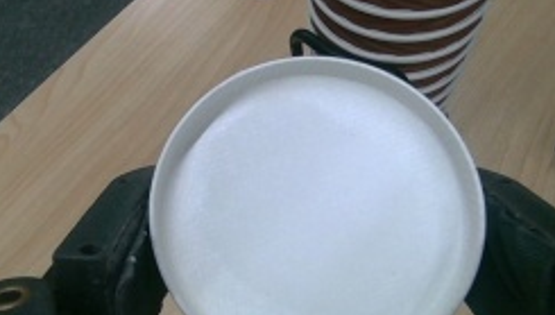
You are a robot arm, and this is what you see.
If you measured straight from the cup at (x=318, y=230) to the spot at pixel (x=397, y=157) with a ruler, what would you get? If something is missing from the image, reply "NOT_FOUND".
0.8 in

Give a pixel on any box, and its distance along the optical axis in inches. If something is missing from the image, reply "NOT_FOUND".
NOT_FOUND

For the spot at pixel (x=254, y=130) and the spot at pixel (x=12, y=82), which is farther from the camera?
the spot at pixel (x=12, y=82)

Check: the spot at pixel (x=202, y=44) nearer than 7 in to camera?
no

